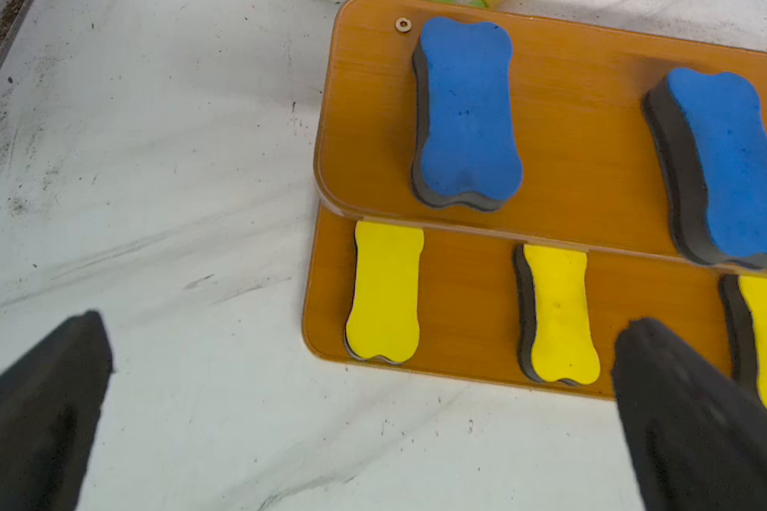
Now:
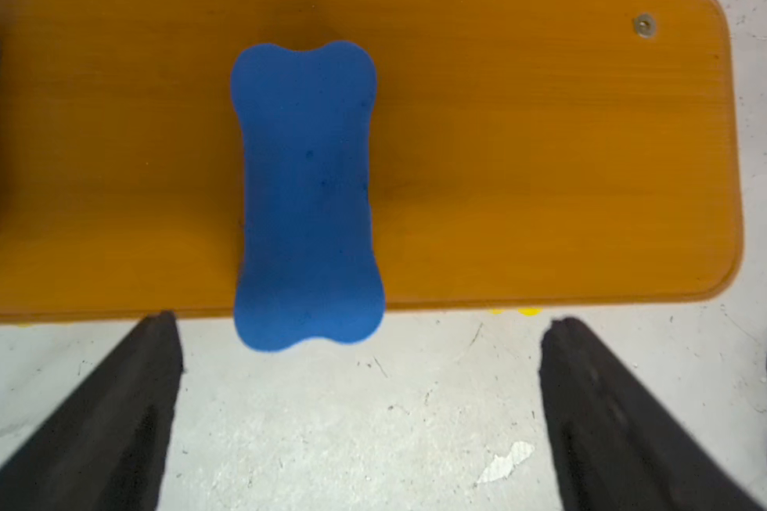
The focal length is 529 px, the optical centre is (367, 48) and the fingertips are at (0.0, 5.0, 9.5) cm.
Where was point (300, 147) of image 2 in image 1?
[722, 126]
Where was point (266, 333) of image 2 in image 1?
[730, 241]
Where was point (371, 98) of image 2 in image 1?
[759, 105]
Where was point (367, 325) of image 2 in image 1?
out of view
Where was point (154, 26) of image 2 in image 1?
[584, 65]
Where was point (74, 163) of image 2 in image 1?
[550, 140]
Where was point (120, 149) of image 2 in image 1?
[576, 134]
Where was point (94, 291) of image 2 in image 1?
[576, 224]
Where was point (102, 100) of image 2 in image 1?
[560, 104]
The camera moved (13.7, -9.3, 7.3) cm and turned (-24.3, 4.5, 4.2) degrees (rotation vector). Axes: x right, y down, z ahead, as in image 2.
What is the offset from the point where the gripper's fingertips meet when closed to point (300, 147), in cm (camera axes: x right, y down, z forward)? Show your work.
In image 1: (722, 126)
Lens distortion: small
Corrected for the turn = (722, 126) rotated by (24.3, -4.5, -4.2) degrees = (673, -126)
Parallax in x = 673 - 300 = 373 px
Pixels from centre = 673 - 367 = 306 px
Depth = (focal length × move right - pixels from centre × move ahead) / parallax = (529 × 13.7 - 306 × 7.3) / 373 = (7247.3 - 2233.8) / 373 = 5013.5 / 373 = 13.4 cm
Right of the camera = (x - centre x) × depth / focal length = (300 - 367) × 13.4 / 529 = -1.7 cm
Down from the camera = (y - centre y) × depth / focal length = (147 - 48) × 13.4 / 529 = 2.5 cm
From the fingertips = (right, down, depth) - fingertips = (-1.7, 2.5, 13.4) - (0.0, 5.0, 9.5) = (-1.7, -2.5, 3.9) cm
Would closing now pinch that exact spot? no
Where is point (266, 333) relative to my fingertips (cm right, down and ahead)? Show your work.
In image 1: (730, 241)
Lens distortion: small
Corrected for the turn = (730, 241) rotated by (24.3, -4.5, -4.2) degrees = (660, -17)
Parallax in x = 660 - 266 = 394 px
Pixels from centre = 660 - 367 = 293 px
Depth = (focal length × move right - pixels from centre × move ahead) / parallax = (529 × 13.7 - 293 × 7.3) / 394 = (7247.3 - 2138.9) / 394 = 5108.4 / 394 = 13.0 cm
Right of the camera ≈ -2.5 cm
Down from the camera ≈ 6.6 cm
From the fingertips = (right, down, depth) - fingertips = (-2.5, 6.6, 13.0) - (0.0, 5.0, 9.5) = (-2.5, 1.6, 3.5) cm
Would closing now pinch that exact spot? no
